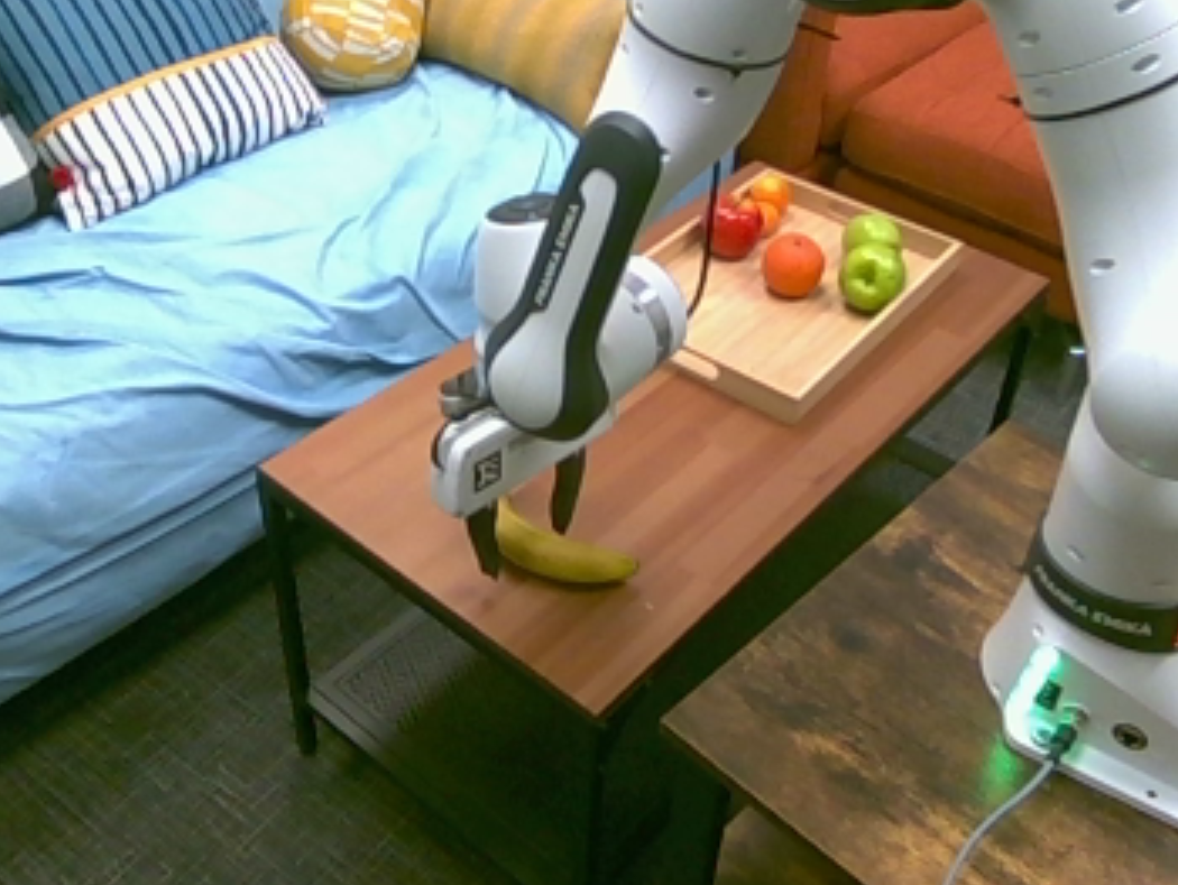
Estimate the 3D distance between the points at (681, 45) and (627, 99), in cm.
5.1
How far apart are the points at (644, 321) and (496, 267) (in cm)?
12.8
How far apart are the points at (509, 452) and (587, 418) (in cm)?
18.4
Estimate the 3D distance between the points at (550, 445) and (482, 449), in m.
0.09
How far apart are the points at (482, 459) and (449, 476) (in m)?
0.03
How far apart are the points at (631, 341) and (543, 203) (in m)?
0.15
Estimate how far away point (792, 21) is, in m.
0.87
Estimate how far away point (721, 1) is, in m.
0.84
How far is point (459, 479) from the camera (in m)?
1.09
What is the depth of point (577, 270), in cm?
91.7
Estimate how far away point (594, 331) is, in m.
0.93
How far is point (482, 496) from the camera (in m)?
1.12
